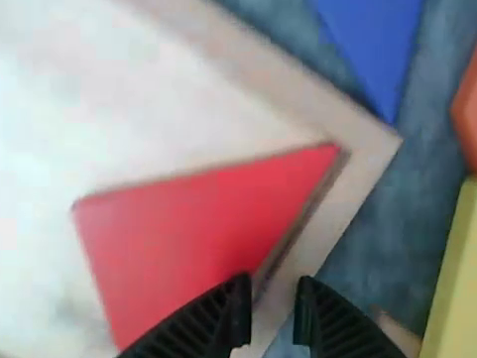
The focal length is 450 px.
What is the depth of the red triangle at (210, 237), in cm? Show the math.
True span ≈ 6.0 cm
Endpoints: (95, 276), (302, 208)
Apparent span = √((302 − 95)² + (276 − 208)²) = 218 px
Depth = focal length × true span / apparent span = 450 × 6.0 / 218 = 12.4 cm
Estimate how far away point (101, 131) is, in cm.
11.6
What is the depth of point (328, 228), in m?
0.119
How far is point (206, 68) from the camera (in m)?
0.112
